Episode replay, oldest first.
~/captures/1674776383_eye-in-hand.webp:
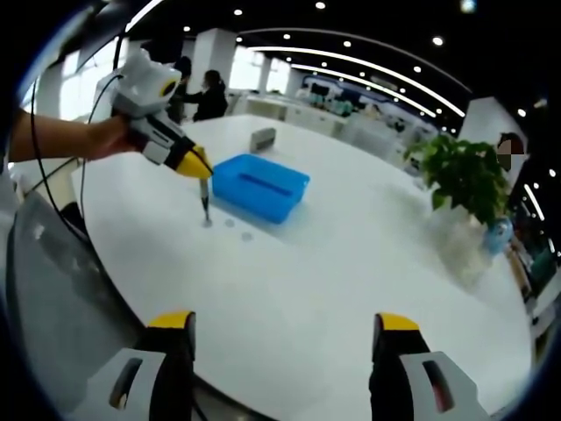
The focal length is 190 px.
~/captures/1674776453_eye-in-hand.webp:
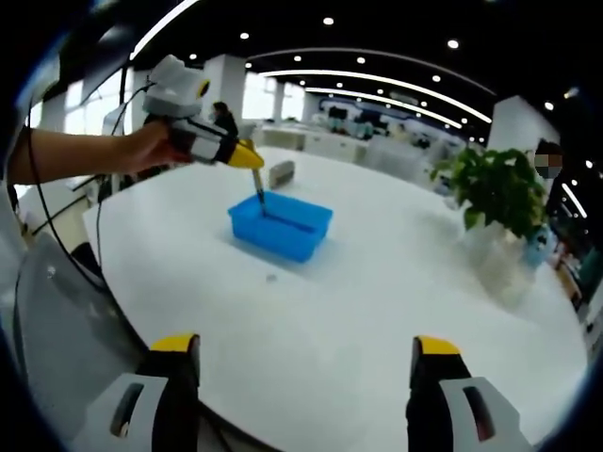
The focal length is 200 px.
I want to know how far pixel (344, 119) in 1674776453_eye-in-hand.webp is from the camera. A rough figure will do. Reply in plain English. I'd say 445 centimeters.
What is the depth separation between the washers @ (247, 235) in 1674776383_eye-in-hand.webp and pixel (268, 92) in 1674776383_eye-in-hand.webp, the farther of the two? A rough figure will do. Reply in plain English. Around 403 centimeters, I think.
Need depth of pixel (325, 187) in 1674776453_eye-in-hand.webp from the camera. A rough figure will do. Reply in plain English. Close to 65 centimeters.
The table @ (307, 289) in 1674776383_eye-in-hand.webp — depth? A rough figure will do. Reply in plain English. The depth is 23 centimeters.
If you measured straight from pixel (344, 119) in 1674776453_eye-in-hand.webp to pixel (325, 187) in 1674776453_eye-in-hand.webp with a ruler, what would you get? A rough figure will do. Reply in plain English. Somewhere around 494 centimeters.
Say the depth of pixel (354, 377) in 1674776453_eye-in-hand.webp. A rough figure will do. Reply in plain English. I'd say 18 centimeters.
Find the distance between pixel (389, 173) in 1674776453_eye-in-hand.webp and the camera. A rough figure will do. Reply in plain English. It's about 144 centimeters away.
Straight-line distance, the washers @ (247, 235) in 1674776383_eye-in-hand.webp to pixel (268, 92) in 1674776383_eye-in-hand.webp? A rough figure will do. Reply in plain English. roughly 552 centimeters
